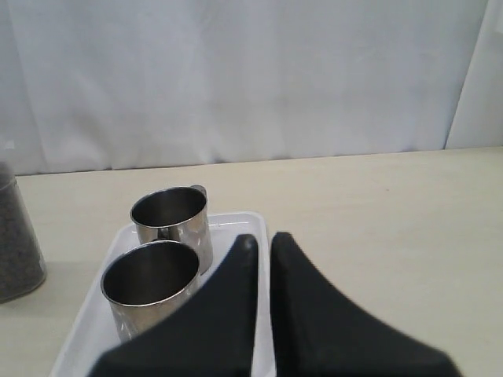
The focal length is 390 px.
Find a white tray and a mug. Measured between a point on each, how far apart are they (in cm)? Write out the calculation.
White tray: pixel (93, 335), depth ≈ 37.7 cm
Mug: pixel (151, 280), depth ≈ 38.2 cm
Gap across the image ≈ 7.5 cm
Depth gap = 38.2 − 37.7 = 0.5 cm
Distance = √(gap across the image² + depth gap²) = √(7.5² + 0.5²) = 7.5 cm
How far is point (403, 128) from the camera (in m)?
0.689
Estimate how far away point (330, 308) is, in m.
0.074
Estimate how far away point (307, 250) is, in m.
0.475
